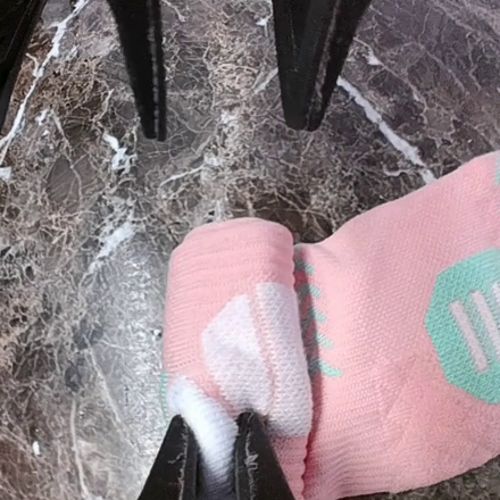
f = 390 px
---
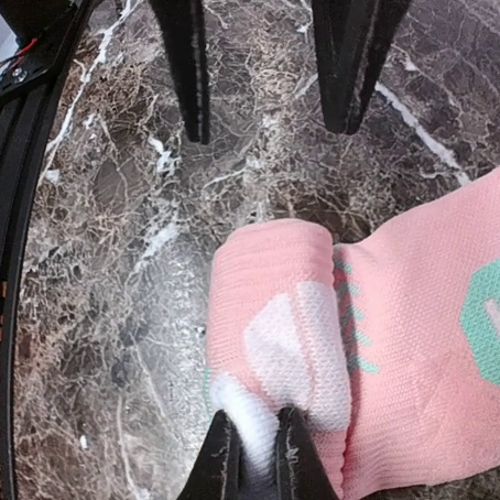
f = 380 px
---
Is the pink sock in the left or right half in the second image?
right
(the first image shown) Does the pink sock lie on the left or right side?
right
